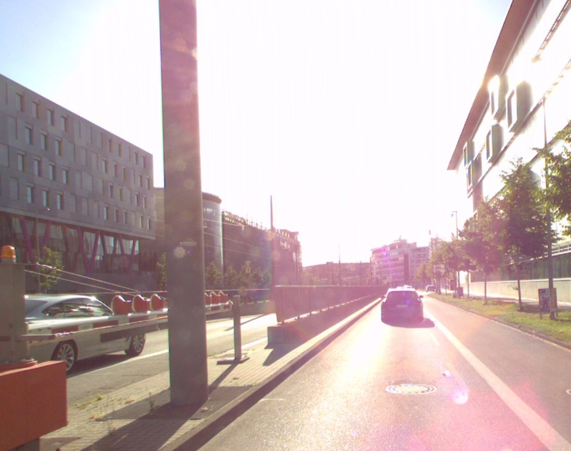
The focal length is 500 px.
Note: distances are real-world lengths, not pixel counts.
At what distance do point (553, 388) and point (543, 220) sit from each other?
17470mm

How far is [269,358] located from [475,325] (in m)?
9.90

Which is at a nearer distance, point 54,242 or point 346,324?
point 346,324

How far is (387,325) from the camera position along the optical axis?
1810cm

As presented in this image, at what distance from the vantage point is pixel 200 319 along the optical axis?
669cm

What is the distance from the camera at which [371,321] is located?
67.1 ft

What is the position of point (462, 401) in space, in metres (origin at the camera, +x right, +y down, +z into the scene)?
(2.29, 2.24, 5.88)

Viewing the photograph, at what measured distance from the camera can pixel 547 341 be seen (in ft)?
37.4

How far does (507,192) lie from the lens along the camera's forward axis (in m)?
22.5

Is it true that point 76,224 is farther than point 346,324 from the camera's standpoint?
Yes

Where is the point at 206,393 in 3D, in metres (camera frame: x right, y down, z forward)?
(-0.96, 2.13, 6.54)

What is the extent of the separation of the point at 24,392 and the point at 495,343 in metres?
10.5

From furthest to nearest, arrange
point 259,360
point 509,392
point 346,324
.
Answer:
1. point 346,324
2. point 259,360
3. point 509,392

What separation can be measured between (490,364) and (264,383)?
14.0ft

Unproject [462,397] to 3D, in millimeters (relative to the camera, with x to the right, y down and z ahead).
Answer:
(2403, 2289, 6166)

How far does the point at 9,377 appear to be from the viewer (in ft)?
12.9

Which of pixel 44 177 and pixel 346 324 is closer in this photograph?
pixel 346 324

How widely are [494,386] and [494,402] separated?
98 centimetres

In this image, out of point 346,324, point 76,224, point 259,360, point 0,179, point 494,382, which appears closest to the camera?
point 494,382

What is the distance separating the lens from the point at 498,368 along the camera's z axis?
817 cm

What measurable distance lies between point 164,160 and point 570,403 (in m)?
5.96

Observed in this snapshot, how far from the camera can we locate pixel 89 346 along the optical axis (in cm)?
1103

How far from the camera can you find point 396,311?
19464 millimetres
